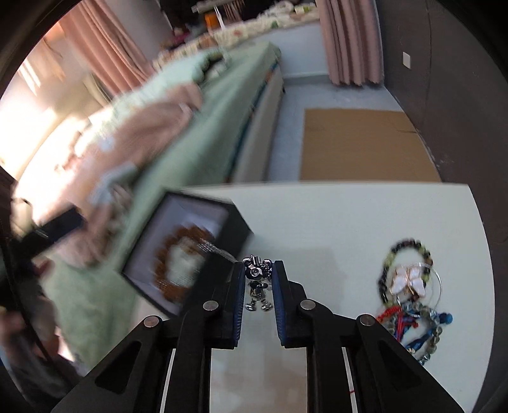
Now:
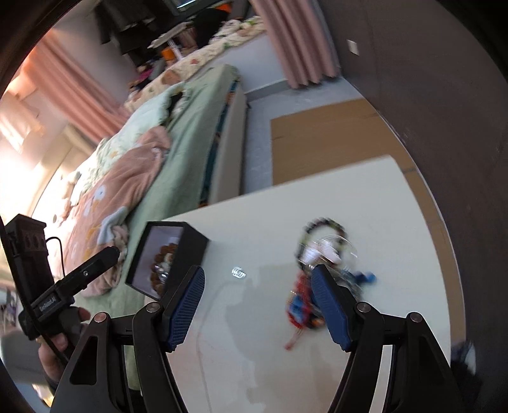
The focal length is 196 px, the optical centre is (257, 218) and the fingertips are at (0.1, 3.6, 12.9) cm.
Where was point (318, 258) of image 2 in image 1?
[405, 288]
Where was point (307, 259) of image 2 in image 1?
[394, 288]
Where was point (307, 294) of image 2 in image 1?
[399, 335]
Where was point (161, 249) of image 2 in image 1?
[175, 230]
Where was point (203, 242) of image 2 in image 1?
[245, 233]
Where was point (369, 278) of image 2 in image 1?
[449, 319]
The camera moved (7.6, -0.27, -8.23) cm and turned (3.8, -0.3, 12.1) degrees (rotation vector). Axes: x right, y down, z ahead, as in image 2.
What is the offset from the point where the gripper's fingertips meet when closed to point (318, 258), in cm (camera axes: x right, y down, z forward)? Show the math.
Same point in image 1: (405, 288)
Lens distortion: too large to triangulate
Depth by eye ≈ 20.7 cm
Right of the camera ≈ 6.8 cm
Down from the camera ≈ 4.4 cm
Offset = (right, down, depth) - fingertips = (6.8, 4.4, 20.7) - (0.1, 3.6, 12.9) = (6.7, 0.8, 7.8) cm
Between the fingers? no
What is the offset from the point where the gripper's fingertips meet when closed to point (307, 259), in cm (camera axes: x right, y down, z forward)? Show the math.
Same point in image 1: (394, 288)
Lens distortion: too large to triangulate
Depth by eye ≈ 20.8 cm
Right of the camera ≈ 5.5 cm
Down from the camera ≈ 4.5 cm
Offset = (right, down, depth) - fingertips = (5.5, 4.5, 20.8) - (0.1, 3.6, 12.9) = (5.4, 0.9, 7.9) cm
Between the fingers? no
